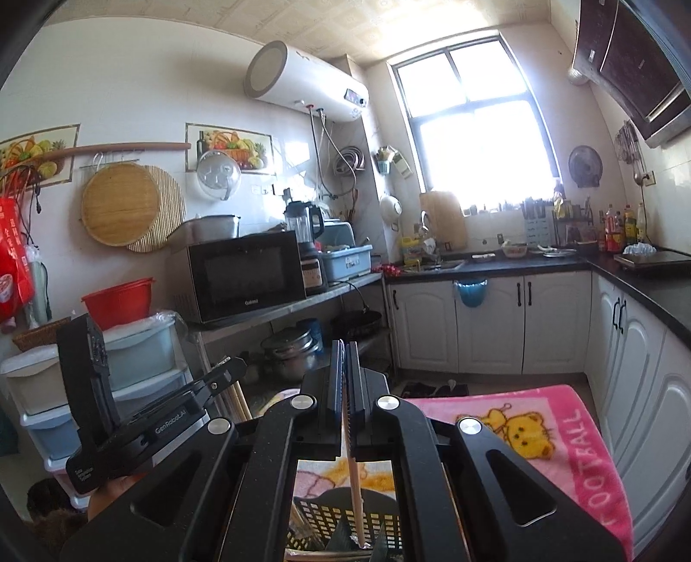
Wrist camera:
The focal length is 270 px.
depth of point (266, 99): 50.4 in
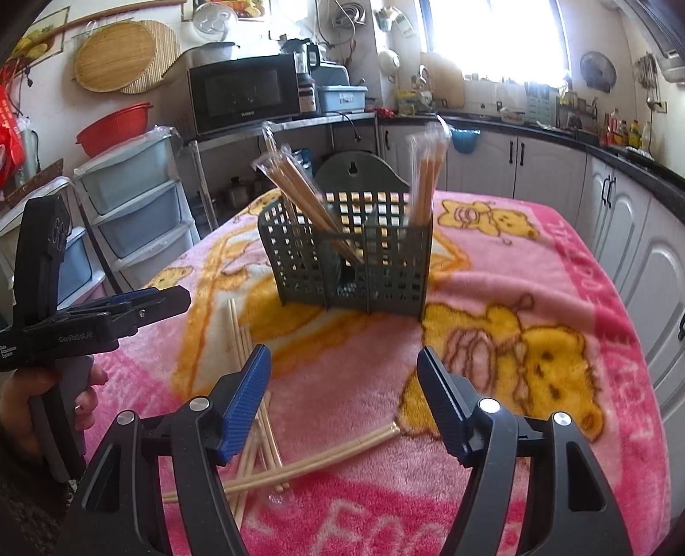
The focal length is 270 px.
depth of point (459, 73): 56.0 in
